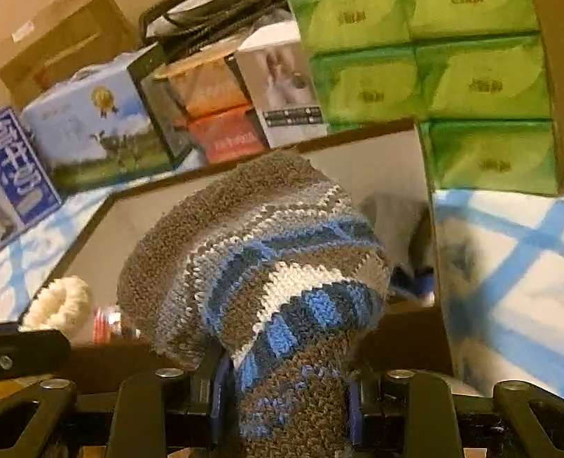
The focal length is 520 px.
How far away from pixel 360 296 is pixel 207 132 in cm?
73.0

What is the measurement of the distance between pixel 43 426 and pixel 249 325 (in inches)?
2.21

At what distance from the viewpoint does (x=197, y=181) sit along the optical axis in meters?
0.540

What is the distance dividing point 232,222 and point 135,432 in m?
0.082

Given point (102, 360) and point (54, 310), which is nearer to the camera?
point (54, 310)

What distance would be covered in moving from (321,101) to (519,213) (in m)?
0.257

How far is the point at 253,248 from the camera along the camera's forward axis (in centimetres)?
13.5

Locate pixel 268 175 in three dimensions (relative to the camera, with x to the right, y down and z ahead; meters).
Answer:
(-0.004, -0.017, 0.165)

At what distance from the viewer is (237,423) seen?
108 millimetres

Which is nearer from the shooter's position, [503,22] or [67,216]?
[503,22]

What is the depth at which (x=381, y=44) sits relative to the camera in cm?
51.0

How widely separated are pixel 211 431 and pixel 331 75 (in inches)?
20.40

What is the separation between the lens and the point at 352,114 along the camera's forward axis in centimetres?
57.9

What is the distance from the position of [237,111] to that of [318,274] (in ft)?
2.258

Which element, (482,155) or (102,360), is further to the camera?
(482,155)

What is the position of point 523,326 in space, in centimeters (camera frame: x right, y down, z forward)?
(18.4, 7.5, 36.8)

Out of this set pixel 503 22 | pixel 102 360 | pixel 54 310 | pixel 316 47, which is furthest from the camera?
pixel 316 47

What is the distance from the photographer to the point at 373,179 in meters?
0.493

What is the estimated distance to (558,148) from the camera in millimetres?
450

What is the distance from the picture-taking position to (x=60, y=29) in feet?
4.528

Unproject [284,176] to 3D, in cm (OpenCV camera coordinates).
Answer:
(0.1, -1.6, 16.3)

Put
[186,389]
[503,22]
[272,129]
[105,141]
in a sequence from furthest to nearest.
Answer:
[105,141] > [272,129] > [503,22] > [186,389]

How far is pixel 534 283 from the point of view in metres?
0.398
